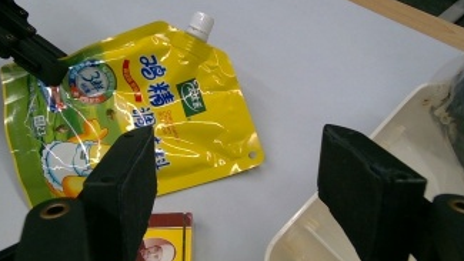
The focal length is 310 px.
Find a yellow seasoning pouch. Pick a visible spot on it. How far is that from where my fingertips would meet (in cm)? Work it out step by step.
Where the fingertips would meet: at (235, 143), depth ≈ 11.2 cm
Yellow seasoning pouch: at (149, 79), depth ≈ 27.4 cm
Forward = object depth - fingertip depth = 27.4 - 11.2 = 16.2 cm
Right of the fingertips ≈ -6.3 cm
Down from the fingertips ≈ -4.7 cm
Straight-line distance = sqrt(forward^2 + right^2 + down^2) = sqrt(16.2^2 + (-6.3)^2 + (-4.7)^2) = 18.0 cm
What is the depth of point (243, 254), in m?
0.24
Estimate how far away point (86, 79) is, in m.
0.27
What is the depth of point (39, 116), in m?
0.27
